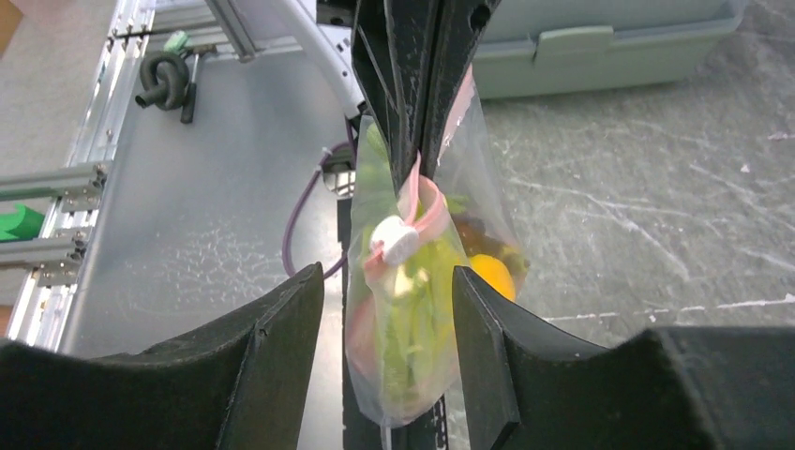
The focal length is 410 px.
To line the gripper up with the bag located at <412, 241>, it needs to move 0.3 inches right.
Ignoring sideways offset, the bag located at <412, 241> is ahead of the fingertips along the gripper's pointing direction by 0.2 inches.
